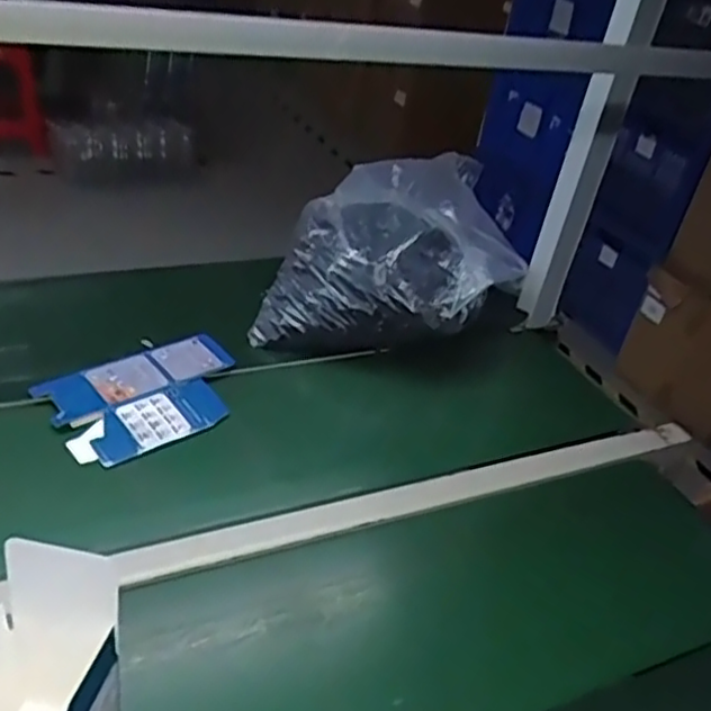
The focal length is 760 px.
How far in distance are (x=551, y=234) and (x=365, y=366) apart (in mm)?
335

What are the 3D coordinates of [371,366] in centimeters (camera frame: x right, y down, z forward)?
(2.3, 1.5, 105.7)

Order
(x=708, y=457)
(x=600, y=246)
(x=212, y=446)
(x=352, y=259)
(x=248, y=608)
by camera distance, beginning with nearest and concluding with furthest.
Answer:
(x=248, y=608), (x=212, y=446), (x=352, y=259), (x=708, y=457), (x=600, y=246)

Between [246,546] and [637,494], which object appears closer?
[246,546]

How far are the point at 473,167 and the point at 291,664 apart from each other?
31.01 inches

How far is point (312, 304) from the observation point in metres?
1.000

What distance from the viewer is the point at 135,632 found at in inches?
26.16

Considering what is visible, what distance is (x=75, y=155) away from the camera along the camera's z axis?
8.286 ft

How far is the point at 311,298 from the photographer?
1.003 m

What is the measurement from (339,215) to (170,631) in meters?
0.591

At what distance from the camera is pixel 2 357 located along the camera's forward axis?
90.0 cm

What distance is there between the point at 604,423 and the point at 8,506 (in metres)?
0.782

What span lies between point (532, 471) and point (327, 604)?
13.70 inches

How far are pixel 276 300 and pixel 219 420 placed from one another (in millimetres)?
203

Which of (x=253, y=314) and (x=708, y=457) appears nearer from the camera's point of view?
(x=253, y=314)

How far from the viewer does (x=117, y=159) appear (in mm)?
2627

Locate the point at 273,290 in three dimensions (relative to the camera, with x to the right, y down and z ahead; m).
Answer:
(-0.112, -0.089, 1.046)

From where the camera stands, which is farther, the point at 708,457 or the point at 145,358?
the point at 708,457

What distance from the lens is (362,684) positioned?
66.5 cm

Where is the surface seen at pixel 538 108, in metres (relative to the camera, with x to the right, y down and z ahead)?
(0.572, -0.772, 2.374)

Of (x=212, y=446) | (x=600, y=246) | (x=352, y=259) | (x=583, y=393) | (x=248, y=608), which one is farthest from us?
(x=600, y=246)

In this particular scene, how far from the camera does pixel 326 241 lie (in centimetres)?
102.0

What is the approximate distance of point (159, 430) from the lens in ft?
2.836
